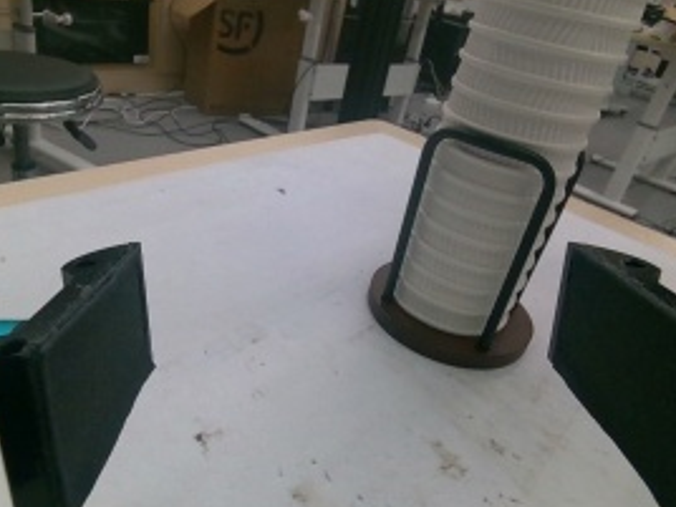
The holder @ (450, 329) and the spot at pixel (538, 384): distance?
6.0 centimeters
Estimate how far from the lens the holder @ (450, 329) is.
32.9 centimeters
Report the depth value at the spot at pixel (266, 500).
22.0 centimeters
